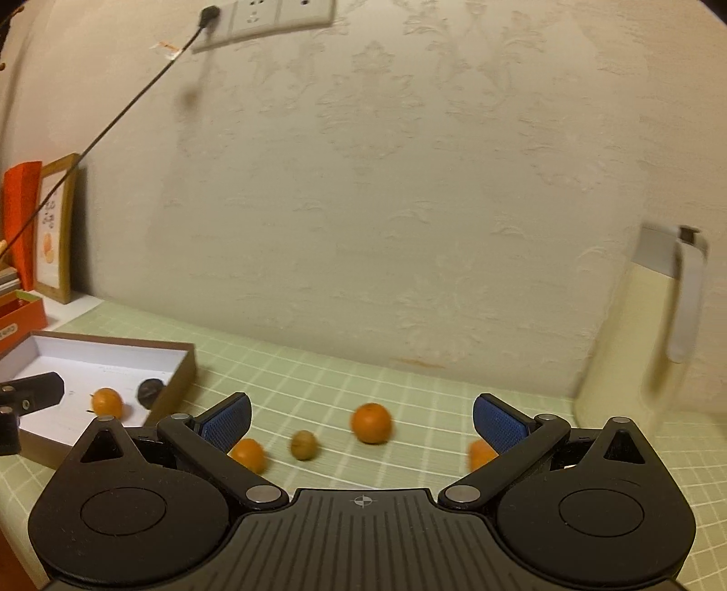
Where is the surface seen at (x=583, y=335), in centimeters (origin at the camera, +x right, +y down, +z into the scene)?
(31.0, 3.0, 41.0)

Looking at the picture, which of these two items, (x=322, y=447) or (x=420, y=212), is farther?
(x=420, y=212)

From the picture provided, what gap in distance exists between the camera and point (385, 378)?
449mm

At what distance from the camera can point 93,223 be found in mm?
575

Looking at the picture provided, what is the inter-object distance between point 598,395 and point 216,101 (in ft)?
2.243

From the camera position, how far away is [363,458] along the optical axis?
0.313m

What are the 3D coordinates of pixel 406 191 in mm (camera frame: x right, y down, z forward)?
(54, -157, 415)

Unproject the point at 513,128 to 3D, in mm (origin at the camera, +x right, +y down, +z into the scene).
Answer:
(187, -232, 351)

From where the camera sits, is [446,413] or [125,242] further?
[125,242]

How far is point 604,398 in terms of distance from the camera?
31.9cm

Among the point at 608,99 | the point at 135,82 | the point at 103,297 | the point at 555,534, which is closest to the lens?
the point at 555,534

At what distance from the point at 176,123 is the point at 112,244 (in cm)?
30.8

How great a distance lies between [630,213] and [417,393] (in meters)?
0.383

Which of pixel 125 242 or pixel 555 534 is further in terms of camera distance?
pixel 125 242

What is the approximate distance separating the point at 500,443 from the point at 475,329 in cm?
36.2

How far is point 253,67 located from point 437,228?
0.374m

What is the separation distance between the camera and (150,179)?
0.502 m

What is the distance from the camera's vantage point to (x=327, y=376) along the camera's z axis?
17.42 inches

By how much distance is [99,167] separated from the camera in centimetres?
52.5

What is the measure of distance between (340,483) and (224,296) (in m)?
0.381

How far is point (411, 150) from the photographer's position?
396 millimetres

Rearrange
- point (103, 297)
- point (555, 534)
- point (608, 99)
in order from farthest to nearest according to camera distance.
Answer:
point (103, 297) → point (608, 99) → point (555, 534)

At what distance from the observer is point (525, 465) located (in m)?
0.066
